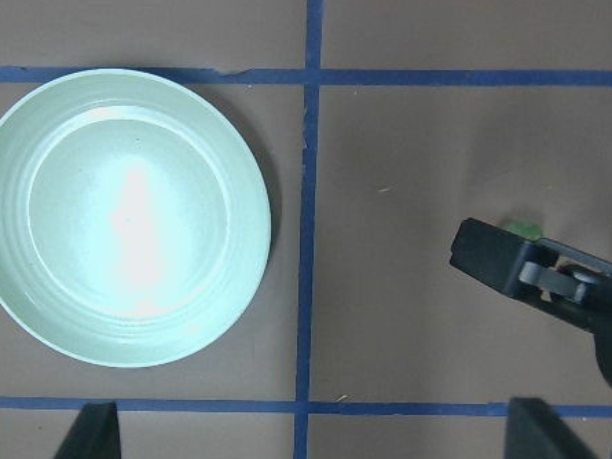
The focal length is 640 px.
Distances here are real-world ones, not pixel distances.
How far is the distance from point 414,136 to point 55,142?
236mm

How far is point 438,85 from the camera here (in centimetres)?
42.7

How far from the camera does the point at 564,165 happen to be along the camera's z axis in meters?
0.442

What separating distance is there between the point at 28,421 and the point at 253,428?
6.73 inches

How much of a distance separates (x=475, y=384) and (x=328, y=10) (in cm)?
28.2

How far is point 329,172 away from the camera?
43.6 cm

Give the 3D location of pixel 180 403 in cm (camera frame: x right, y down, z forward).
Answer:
(-9.3, 13.0, 47.0)

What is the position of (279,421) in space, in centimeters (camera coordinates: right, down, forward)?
(-2.0, 14.4, 47.7)

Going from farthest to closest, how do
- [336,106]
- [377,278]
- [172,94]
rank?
[377,278] > [336,106] > [172,94]

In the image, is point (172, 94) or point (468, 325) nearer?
point (172, 94)

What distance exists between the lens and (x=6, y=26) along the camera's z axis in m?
0.406

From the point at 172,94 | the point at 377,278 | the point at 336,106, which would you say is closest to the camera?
the point at 172,94

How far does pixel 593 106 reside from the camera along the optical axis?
0.435 metres

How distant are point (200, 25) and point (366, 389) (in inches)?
10.99

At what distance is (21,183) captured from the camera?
16.44 inches

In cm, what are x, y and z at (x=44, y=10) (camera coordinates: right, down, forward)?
(-16.6, -13.9, 40.5)

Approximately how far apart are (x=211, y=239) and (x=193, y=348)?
0.248ft

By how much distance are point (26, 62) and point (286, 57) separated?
168 mm

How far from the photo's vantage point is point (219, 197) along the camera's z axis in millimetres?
430

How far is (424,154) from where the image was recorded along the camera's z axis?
43.7cm

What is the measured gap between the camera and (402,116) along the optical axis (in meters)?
0.430
